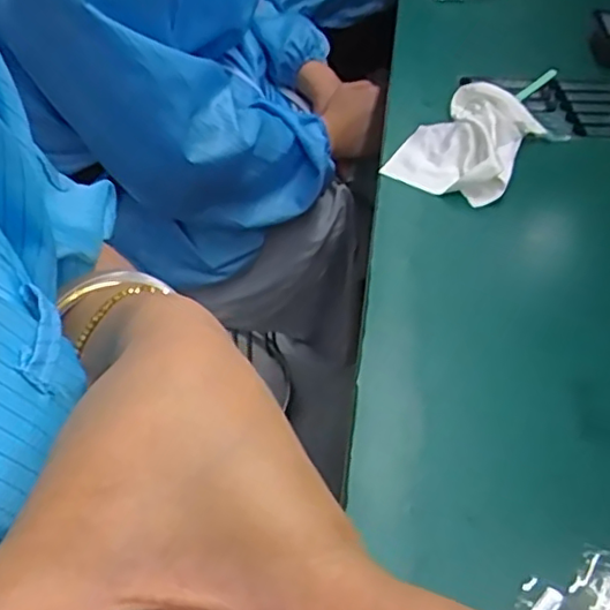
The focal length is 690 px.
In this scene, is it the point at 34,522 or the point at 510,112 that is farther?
the point at 510,112

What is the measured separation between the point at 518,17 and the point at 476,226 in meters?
0.328

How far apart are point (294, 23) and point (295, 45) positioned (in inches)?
1.25

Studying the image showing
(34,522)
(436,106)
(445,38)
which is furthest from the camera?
(445,38)

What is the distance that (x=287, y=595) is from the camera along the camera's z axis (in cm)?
12.0

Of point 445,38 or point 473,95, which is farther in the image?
point 445,38

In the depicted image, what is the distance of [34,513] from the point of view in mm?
123

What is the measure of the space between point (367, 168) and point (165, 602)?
71.6 centimetres

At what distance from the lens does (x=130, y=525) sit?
125 mm

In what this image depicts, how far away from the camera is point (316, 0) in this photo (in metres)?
1.071

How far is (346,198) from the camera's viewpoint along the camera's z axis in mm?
836

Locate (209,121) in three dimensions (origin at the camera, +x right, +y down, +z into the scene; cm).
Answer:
(-8.7, -16.6, 62.6)

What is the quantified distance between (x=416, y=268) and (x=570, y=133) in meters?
0.185

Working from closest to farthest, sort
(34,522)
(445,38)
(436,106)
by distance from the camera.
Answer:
1. (34,522)
2. (436,106)
3. (445,38)

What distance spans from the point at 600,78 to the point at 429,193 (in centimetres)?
23.6

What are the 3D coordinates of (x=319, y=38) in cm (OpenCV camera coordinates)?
(1.8, -32.7, 84.9)

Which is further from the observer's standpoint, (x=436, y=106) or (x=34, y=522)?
(x=436, y=106)

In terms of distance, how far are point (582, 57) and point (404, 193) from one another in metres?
0.264

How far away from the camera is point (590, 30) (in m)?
0.669

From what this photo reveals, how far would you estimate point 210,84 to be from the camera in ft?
2.044

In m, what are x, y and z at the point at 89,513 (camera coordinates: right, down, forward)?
(-0.039, 0.037, 0.124)

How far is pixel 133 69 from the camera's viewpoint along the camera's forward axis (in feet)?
1.793

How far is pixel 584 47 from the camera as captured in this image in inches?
26.07
